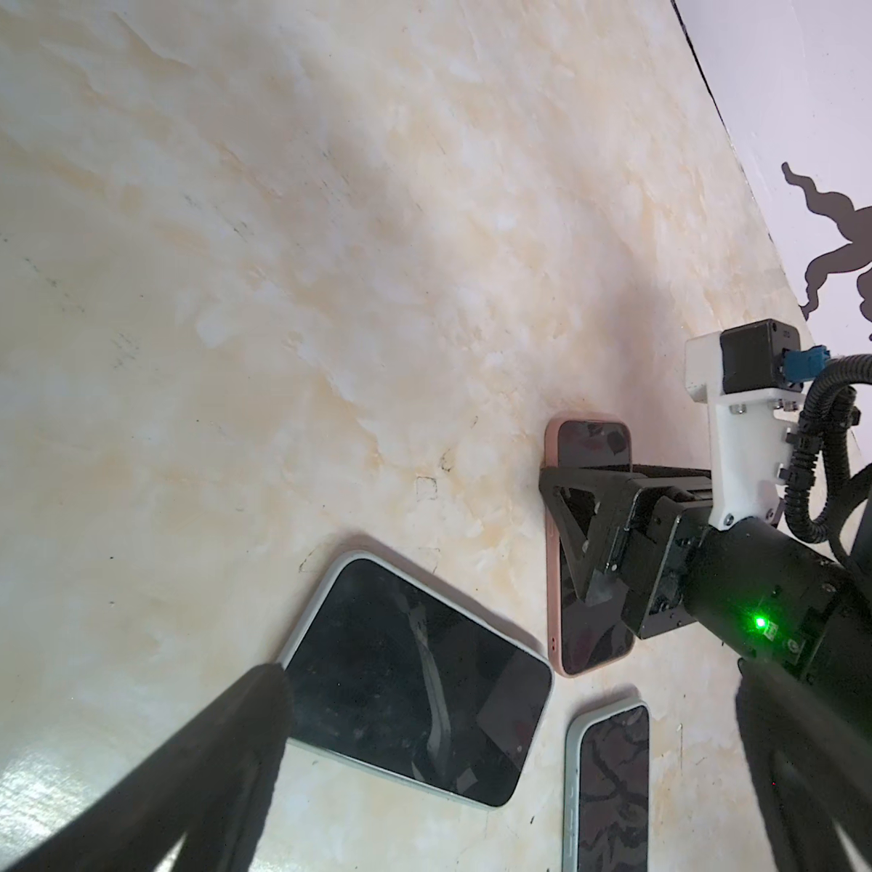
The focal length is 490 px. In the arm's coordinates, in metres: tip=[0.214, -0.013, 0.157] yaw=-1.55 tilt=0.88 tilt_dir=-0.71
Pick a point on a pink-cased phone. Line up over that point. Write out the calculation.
Pink-cased phone: pixel (591, 627)
Going straight down, the gripper lands at: (294, 585)
Offset right in the image ≈ 0.183 m
Offset up in the image ≈ -0.045 m
Image right, in the arm's axes = (cos(yaw), sin(yaw)) = (cos(-1.55), sin(-1.55)) = (0.021, -1.000)
Image up, in the arm's axes = (-sin(yaw), cos(yaw)) = (1.000, 0.021)
Move = offset right × image right + offset up × image up = 0.183 × (0.021, -1.000) + (-0.045) × (1.000, 0.021) = (-0.041, -0.184) m
Goal = tip + move = (0.214, -0.013) + (-0.041, -0.184) = (0.173, -0.197) m
Length of the move = √((-0.041)² + (-0.184)²) = 0.189 m
Lined up before the move (within 0.02 m)? 0.189 ≥ 0.02, so no
